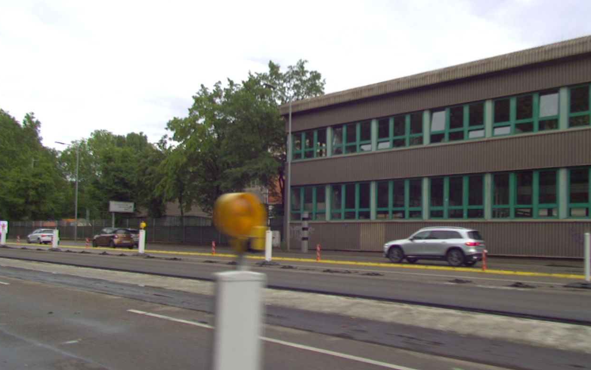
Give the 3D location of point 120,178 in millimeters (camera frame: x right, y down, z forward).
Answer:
(-18124, -682, 49027)

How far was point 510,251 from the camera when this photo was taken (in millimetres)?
24233

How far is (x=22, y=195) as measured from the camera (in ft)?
210

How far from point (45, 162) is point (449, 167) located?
59.5 m

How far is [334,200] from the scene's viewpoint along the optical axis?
3278 centimetres

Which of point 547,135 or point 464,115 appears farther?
point 464,115

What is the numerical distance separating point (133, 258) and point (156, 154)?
2723 centimetres

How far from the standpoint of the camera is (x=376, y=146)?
30.1m

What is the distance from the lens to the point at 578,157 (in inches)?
897

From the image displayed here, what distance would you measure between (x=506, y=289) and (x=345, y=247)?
21.0 m

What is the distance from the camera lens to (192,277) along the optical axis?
11.7 m

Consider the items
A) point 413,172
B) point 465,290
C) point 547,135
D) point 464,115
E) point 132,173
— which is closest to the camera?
point 465,290

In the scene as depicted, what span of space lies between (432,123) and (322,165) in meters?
8.14

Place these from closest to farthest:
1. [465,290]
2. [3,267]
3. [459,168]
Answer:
[465,290]
[3,267]
[459,168]

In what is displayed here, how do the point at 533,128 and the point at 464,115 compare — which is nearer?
the point at 533,128

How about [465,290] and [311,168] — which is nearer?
[465,290]

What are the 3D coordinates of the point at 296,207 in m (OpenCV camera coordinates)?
(0.12, 1.57, 34.18)

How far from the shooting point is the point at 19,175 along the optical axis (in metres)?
65.9

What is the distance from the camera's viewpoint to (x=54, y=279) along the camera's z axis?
10523mm

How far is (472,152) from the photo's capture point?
26.1 meters

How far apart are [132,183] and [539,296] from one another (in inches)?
1889

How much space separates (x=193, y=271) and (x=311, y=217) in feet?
67.4

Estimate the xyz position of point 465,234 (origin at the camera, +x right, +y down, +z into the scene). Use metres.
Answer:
(7.16, 2.03, 19.69)
